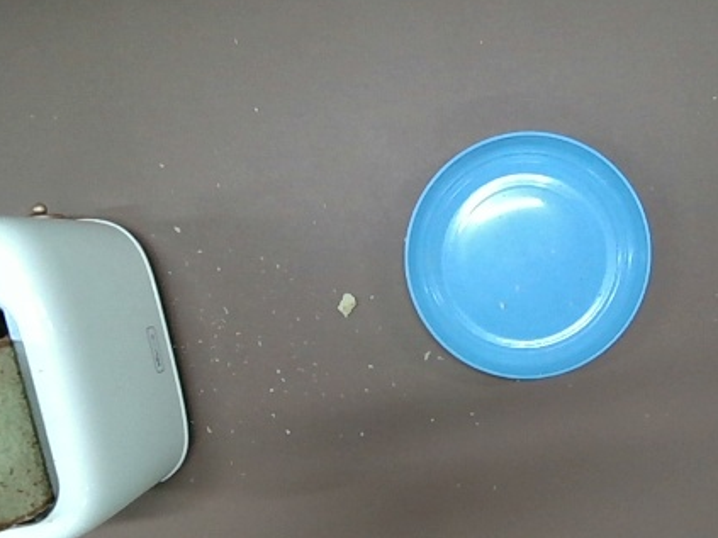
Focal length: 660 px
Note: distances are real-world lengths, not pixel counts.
[request] I want to know how far point [50, 470] is from point [411, 532].
[reply] about 29.4 centimeters
[request] Identify the one closer to the camera: point [50, 470] or point [350, 438].
[reply] point [50, 470]
[request] Depth reading at point [411, 532]?
[reply] about 56.4 centimeters
[request] Is point [528, 299] in excess of 20 centimeters from the lens?
[reply] yep
[request] From where this photo was taken, how far away is point [297, 95]?
[reply] about 56.8 centimeters
[request] how far between point [360, 24] and point [297, 95]
[reply] about 7.7 centimeters
